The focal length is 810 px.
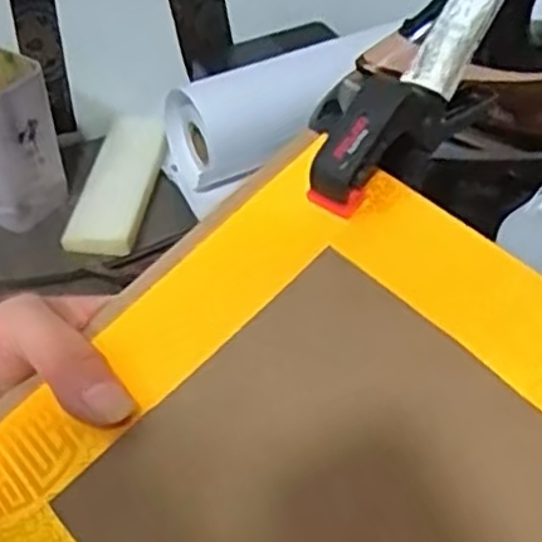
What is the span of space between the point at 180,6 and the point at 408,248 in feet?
1.447

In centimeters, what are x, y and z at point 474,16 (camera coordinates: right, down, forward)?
(7.8, -9.7, 32.3)

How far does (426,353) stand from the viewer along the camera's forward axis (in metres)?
0.272

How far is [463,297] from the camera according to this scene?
284 millimetres

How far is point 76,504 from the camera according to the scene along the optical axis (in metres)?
0.272

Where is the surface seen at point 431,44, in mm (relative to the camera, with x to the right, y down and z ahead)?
(62, -87, 325)

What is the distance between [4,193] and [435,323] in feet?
1.300

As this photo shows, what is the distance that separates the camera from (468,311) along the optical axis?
280mm

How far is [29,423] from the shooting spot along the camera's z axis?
11.36 inches

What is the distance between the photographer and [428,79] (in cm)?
32.4

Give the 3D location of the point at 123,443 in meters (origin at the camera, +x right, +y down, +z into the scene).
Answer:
(-0.052, 0.061, 0.280)

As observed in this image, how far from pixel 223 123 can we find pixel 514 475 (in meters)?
0.464

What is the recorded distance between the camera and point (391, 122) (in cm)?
30.6

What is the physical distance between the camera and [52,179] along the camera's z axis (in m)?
0.619

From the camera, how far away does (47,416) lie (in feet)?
0.944
